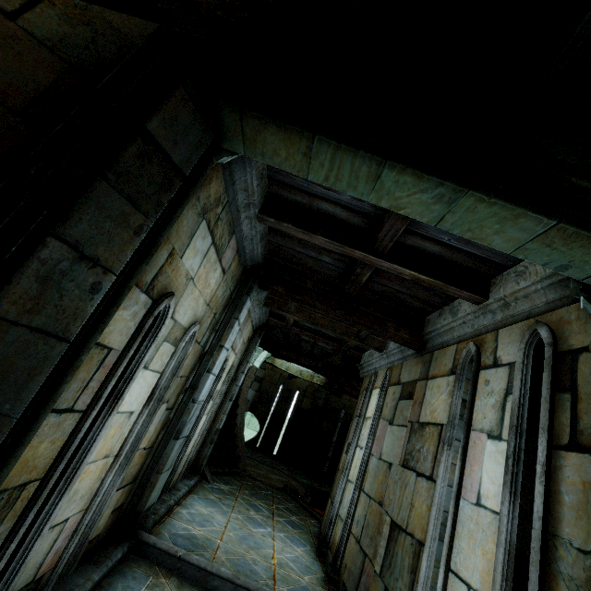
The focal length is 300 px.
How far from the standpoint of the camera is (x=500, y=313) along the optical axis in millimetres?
3291

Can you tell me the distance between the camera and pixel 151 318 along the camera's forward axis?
237 cm

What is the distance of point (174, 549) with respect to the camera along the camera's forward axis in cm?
371

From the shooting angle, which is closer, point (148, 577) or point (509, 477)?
point (509, 477)

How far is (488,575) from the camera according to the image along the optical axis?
2.29 metres

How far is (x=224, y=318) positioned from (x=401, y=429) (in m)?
3.27

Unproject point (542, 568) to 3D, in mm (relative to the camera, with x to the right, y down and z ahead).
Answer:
(1599, 1767, 1913)

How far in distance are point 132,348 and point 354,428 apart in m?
6.13

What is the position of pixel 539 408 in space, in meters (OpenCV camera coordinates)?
(2.10, 0.97, 2.54)

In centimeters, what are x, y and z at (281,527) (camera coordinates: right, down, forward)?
(-31, 501, 637)

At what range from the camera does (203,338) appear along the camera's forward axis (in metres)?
4.03

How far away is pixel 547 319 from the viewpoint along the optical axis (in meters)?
2.70

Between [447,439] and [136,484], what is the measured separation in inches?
148

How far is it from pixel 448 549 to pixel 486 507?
0.59m

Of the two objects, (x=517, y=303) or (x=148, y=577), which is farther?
(x=148, y=577)

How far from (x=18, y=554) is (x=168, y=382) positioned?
5.29ft

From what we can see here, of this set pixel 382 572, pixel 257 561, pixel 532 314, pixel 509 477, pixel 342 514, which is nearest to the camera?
pixel 509 477

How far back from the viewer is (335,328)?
21.6 feet

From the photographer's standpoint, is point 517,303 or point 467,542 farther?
point 517,303

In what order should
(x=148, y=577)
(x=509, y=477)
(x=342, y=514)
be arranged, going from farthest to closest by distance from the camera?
(x=342, y=514)
(x=148, y=577)
(x=509, y=477)

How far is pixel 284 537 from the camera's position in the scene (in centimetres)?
593

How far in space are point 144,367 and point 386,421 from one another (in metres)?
4.34

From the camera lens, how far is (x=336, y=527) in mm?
5695
